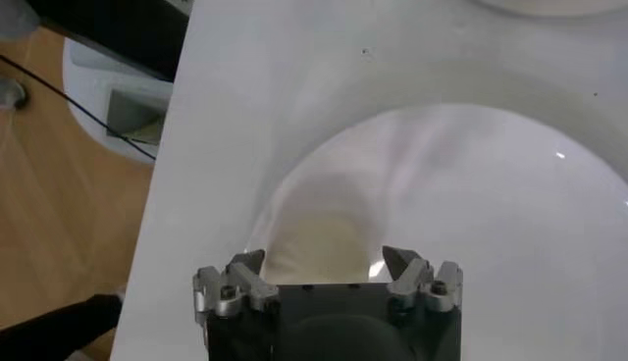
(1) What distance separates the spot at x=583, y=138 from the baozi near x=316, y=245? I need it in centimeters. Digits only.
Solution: 23.1
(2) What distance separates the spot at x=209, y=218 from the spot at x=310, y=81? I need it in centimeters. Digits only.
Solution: 14.6
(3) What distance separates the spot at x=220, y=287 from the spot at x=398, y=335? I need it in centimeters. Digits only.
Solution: 8.0
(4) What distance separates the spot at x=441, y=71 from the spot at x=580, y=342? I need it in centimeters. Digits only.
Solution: 23.8
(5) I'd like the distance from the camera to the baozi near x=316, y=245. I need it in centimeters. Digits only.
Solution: 25.2
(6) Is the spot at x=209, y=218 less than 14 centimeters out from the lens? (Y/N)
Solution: N.
